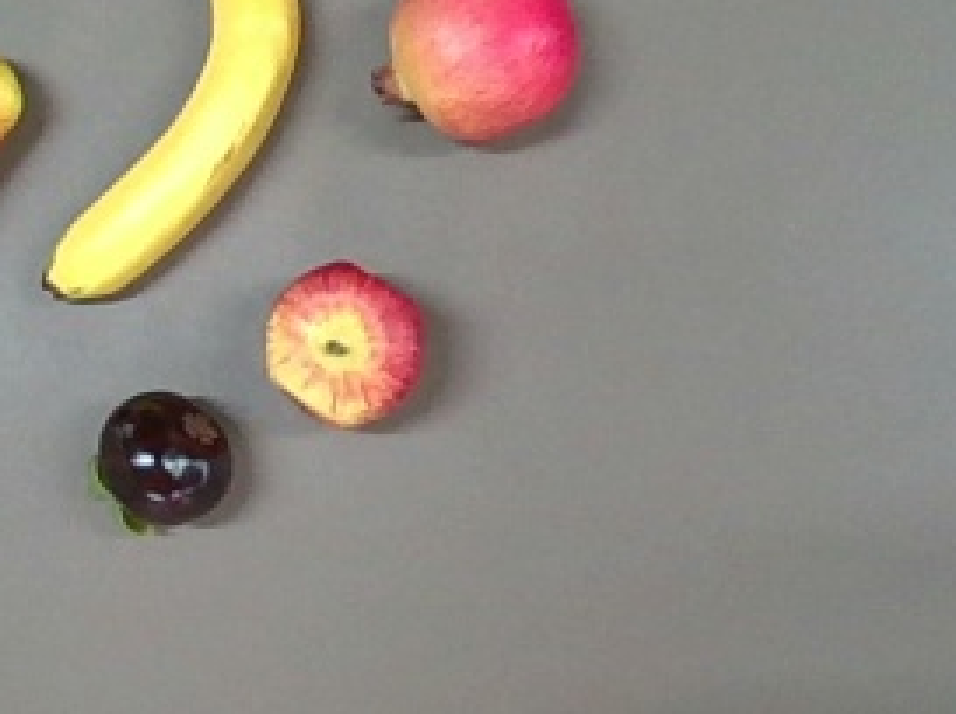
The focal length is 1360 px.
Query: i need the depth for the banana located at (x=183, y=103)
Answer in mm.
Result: 628
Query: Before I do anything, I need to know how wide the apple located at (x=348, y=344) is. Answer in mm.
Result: 70
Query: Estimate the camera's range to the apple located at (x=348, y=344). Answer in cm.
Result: 57.2
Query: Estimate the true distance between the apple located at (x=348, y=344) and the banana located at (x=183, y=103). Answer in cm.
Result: 15.3
